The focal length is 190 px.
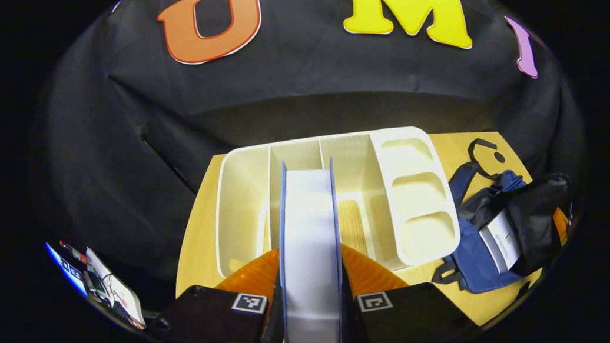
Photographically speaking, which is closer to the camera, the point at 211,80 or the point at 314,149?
the point at 314,149

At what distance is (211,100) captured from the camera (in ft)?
1.394

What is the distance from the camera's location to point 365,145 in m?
0.297

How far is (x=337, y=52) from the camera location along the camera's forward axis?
0.326m

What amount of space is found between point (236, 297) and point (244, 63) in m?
0.463

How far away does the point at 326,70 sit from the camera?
365 millimetres

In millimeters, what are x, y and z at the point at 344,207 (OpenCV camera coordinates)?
(86, 90, 392)

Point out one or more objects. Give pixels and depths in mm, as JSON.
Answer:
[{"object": "blue-covered book", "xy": [310, 261], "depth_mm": 106}, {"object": "white plastic bookshelf", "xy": [403, 191], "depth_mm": 256}]

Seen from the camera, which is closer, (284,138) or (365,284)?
(365,284)

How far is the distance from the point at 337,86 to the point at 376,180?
27.2cm

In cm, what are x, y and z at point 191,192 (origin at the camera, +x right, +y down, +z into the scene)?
(-50.9, 10.5, 71.9)

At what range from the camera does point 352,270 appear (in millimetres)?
97

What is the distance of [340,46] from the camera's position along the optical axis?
31.4cm

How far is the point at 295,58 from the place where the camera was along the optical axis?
342 mm

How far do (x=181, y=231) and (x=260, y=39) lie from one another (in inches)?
35.17

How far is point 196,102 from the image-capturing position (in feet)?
1.392

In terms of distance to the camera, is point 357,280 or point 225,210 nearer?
point 357,280

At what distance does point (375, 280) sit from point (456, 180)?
0.453 metres
